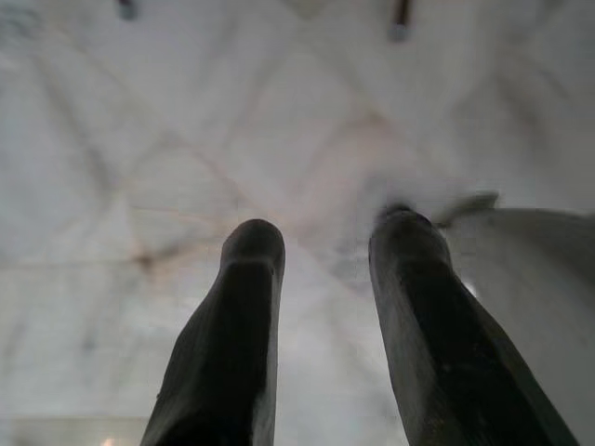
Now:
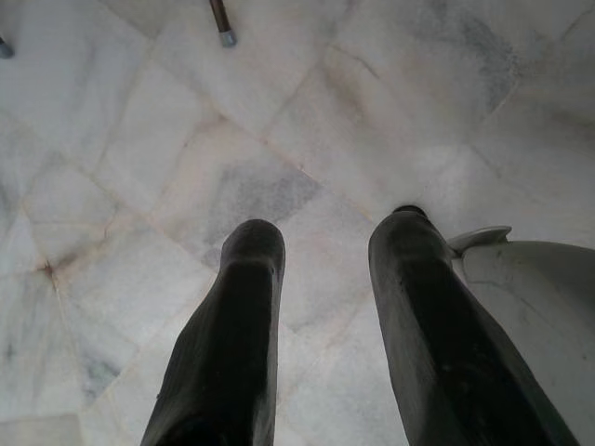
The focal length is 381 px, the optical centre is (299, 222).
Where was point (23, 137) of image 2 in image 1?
[134, 110]
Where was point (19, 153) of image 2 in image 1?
[126, 128]
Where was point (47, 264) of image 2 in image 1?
[145, 255]
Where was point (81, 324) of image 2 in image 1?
[176, 324]
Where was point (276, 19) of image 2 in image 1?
[455, 15]
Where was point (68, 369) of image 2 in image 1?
[155, 370]
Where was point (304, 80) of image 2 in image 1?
[477, 88]
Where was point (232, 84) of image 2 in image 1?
[394, 81]
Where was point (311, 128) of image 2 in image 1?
[478, 142]
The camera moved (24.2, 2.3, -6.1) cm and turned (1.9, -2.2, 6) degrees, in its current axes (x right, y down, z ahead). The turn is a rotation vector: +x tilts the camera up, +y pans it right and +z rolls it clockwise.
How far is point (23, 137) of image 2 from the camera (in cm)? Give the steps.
Match in image 1: (134, 110)
Lens distortion: small
Corrected for the turn = (134, 110) rotated by (-1.9, 2.2, -6) degrees = (143, 142)
Disparity in x = 143 - 23 = 120 px
Pixels from centre = 143 - 299 = -156 px
Depth = (focal length * move right - pixels from centre * move ahead) / disparity = (381 * 24.2 - (-156) * (-6.1)) / 120 = (9220.2 - 951.6) / 120 = 8268.6 / 120 = 68.9 cm
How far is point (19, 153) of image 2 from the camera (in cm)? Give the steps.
Match in image 1: (126, 128)
Lens distortion: small
Corrected for the turn = (126, 128) rotated by (-1.9, 2.2, -6) degrees = (136, 160)
Disparity in x = 136 - 19 = 117 px
Pixels from centre = 136 - 299 = -163 px
Depth = (focal length * move right - pixels from centre * move ahead) / disparity = (381 * 24.2 - (-163) * (-6.1)) / 117 = (9220.2 - 994.3) / 117 = 8225.9 / 117 = 70.3 cm
